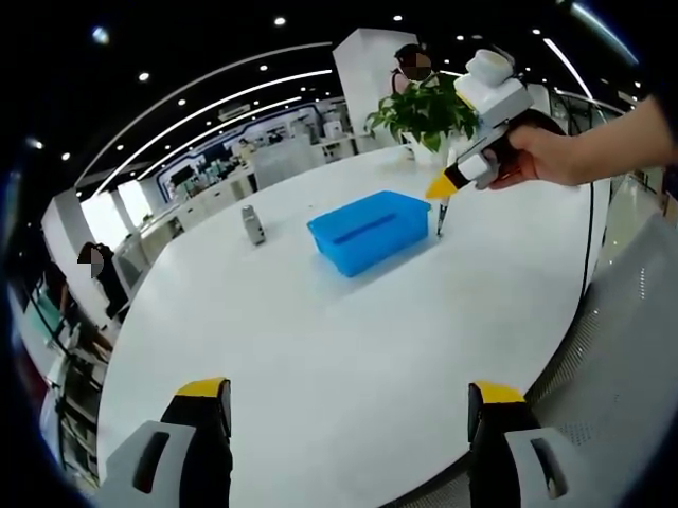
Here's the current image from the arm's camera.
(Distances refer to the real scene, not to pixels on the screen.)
distance from the spot at pixel (420, 416) to the spot at pixel (222, 126): 5899mm
the spot at pixel (181, 206) depth estimate: 1986mm
sensor-to-spot at pixel (432, 251) distance: 311mm
the spot at pixel (250, 320) camera depth: 287mm
the spot at pixel (420, 416) distance from lens: 151mm
distance from camera to the spot at pixel (496, 294): 223mm
which nearer the spot at pixel (222, 126) vs the spot at pixel (412, 384): The spot at pixel (412, 384)
